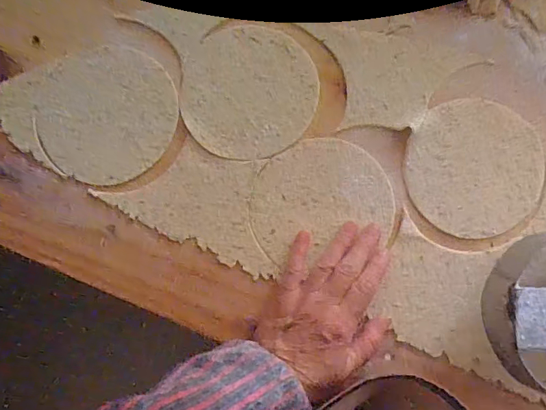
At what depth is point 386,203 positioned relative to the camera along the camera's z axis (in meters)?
0.429

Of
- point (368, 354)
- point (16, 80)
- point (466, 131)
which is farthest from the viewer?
point (16, 80)

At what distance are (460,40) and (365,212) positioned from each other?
20.2 cm

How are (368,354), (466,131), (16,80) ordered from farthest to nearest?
1. (16,80)
2. (466,131)
3. (368,354)

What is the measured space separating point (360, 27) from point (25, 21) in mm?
344

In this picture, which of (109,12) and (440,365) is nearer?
(440,365)

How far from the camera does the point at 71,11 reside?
19.28 inches

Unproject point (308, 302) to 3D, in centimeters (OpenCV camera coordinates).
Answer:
(3.2, 8.5, 39.4)

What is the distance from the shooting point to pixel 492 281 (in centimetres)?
38.9

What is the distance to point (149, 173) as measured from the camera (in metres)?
0.455

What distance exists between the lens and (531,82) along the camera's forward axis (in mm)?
436

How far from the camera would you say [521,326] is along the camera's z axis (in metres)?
0.336

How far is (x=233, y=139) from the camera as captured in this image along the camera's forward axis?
44.9cm

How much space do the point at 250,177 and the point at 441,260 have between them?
200 mm

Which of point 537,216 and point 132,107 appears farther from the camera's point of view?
point 132,107

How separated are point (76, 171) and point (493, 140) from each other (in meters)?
0.412

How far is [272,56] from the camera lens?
0.455 metres

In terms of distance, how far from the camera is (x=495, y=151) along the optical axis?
1.407 feet

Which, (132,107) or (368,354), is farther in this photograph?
(132,107)

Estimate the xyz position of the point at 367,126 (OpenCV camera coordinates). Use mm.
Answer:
(94, -78, 441)

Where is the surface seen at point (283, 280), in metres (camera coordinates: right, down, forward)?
(0.010, 0.070, 0.421)

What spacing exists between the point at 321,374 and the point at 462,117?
0.277m

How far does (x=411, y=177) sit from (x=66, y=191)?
34.0 centimetres
